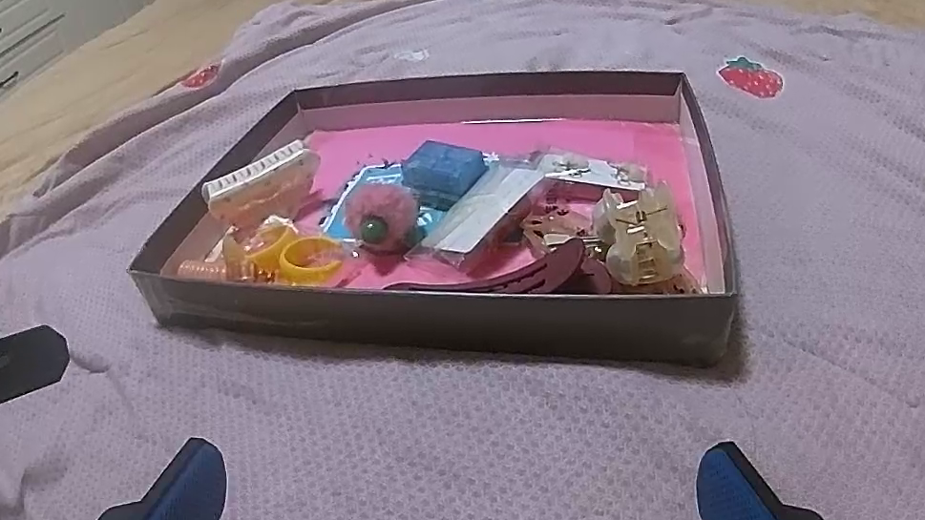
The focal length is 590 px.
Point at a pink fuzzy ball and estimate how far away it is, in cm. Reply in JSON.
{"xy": [378, 203], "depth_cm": 30.1}
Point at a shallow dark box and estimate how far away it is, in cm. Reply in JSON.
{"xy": [596, 327], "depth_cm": 23.2}
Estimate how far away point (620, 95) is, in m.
0.391
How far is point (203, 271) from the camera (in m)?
0.311
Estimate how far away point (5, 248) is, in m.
0.423
